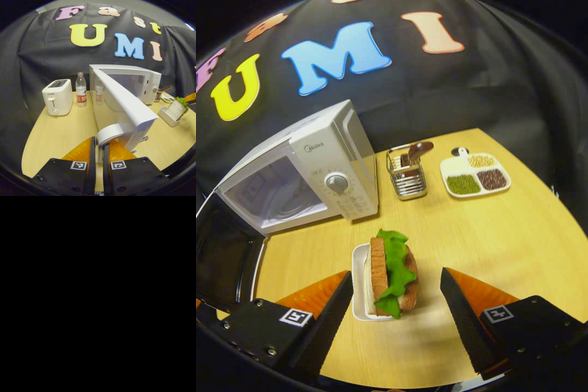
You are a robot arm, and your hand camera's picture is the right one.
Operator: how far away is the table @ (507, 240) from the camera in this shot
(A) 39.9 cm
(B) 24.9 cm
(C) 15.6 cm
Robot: (B)
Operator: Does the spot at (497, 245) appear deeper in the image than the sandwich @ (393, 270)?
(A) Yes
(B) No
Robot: (A)
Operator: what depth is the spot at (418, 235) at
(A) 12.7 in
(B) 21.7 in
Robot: (A)
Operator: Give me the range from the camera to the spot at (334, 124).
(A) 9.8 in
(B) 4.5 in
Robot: (A)
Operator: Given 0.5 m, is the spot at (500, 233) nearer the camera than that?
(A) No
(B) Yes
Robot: (B)
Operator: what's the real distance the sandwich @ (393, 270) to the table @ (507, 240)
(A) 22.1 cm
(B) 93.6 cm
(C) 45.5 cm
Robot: (A)
